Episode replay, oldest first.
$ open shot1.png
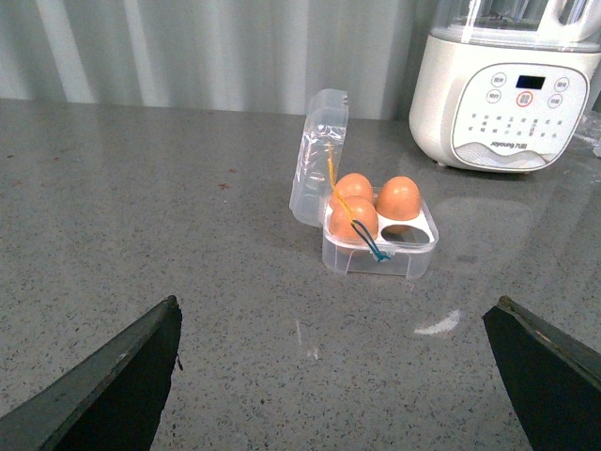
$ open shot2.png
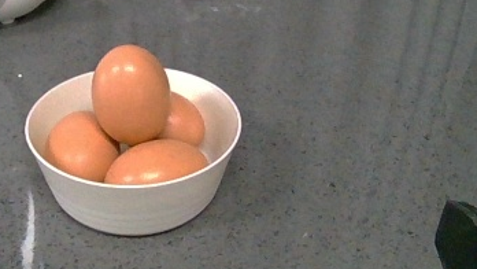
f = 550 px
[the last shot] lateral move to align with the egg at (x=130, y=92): 2.5 cm to the left
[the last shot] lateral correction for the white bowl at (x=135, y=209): Left
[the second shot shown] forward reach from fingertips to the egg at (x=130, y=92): 17.3 cm
